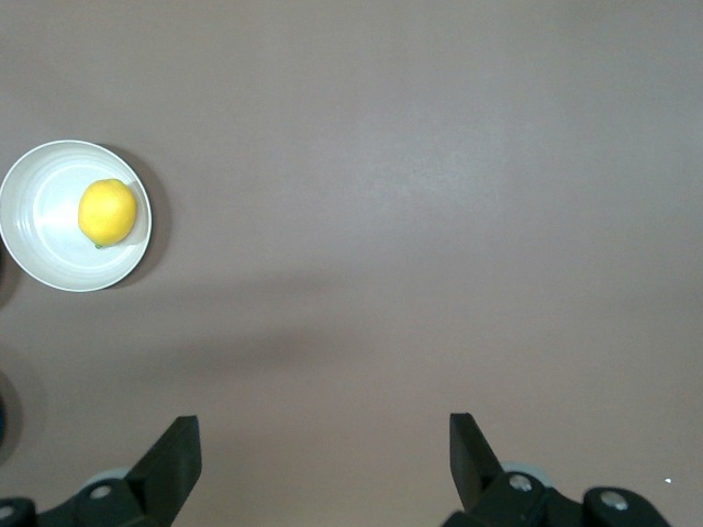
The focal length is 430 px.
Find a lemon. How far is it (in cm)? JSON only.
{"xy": [108, 203], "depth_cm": 51.4}
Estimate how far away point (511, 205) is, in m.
0.59
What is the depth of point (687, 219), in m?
0.59
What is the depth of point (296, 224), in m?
0.58
